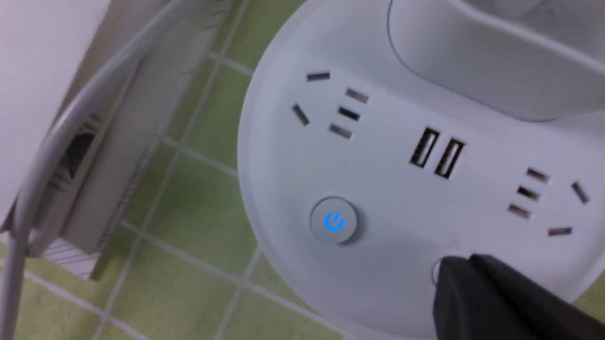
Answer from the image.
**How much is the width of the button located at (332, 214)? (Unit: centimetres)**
Probably around 1.6 centimetres.

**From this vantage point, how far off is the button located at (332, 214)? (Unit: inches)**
Roughly 5.8 inches.

